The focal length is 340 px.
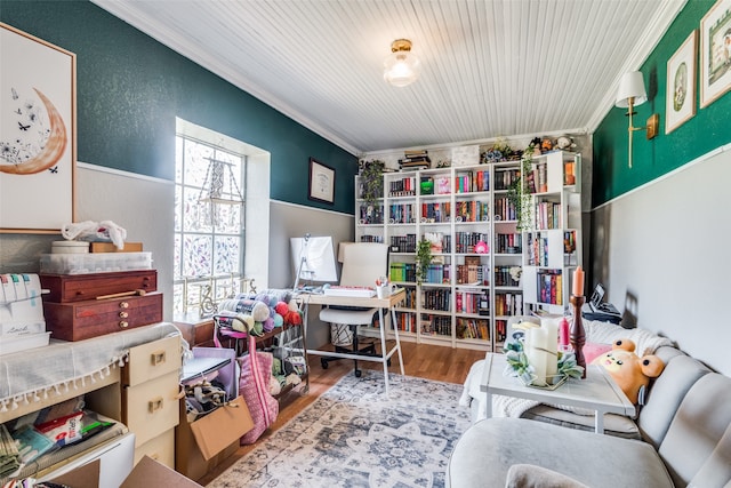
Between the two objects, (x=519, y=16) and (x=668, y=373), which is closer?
(x=668, y=373)

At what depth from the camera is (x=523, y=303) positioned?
11.8 feet

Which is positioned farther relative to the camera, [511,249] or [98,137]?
[511,249]

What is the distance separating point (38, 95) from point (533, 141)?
4048mm

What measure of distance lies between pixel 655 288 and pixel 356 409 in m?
2.02

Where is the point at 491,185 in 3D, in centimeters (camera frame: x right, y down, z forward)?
(142, -66, 380)

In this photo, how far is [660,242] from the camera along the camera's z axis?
1.90m

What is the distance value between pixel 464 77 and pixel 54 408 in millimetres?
3018

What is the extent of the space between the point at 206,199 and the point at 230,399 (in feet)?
4.24

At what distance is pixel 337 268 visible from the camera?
13.6ft

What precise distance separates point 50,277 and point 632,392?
2548mm

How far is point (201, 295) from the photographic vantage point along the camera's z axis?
7.76 ft

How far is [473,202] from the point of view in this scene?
398 centimetres

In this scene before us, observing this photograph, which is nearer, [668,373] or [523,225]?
[668,373]

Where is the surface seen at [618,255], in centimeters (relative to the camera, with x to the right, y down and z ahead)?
(197, 9, 263)

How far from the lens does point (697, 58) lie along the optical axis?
1.53m

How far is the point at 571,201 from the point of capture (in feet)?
10.6

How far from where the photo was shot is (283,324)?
245 centimetres

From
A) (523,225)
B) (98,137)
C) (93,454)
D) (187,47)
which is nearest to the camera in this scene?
(93,454)

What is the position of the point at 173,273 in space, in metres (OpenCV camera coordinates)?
(-1.21, 0.19, 2.12)

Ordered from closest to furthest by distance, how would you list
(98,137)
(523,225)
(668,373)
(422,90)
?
(668,373) → (98,137) → (422,90) → (523,225)

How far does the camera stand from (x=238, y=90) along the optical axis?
2623 mm

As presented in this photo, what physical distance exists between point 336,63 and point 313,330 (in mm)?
2630
